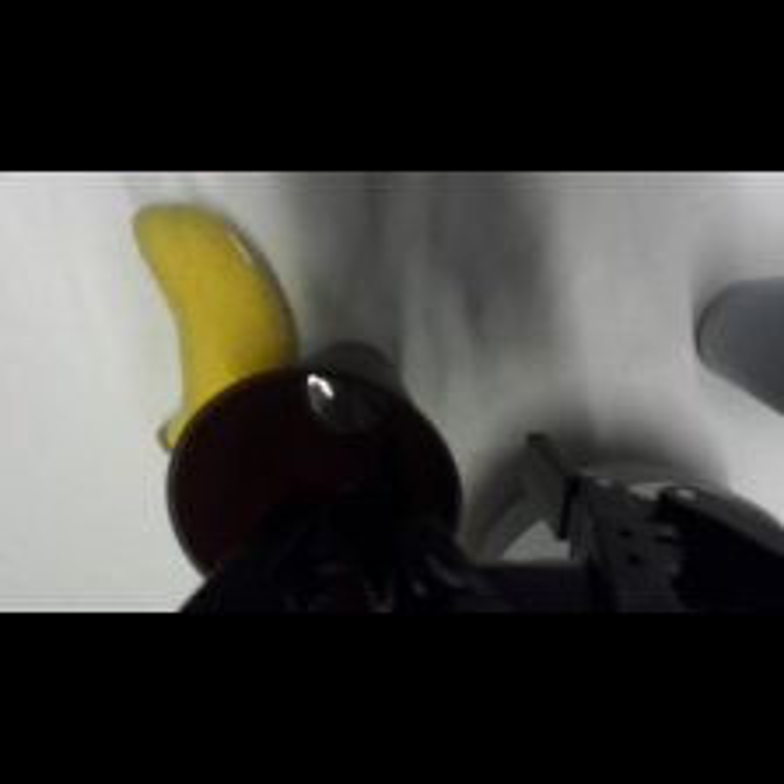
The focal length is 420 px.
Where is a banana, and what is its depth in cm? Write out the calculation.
Pixel: (236, 323)
Opposite edges: (179, 326), (290, 311)
Size in pixels = √((290 − 179)² + (326 − 311)²) = 112 px
Real size ≈ 5.5 cm
Distance = focal length × real size / size in pixels = 420 × 5.5 / 112 = 20.6 cm
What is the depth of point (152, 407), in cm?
26.6
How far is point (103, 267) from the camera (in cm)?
24.2
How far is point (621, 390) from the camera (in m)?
0.255
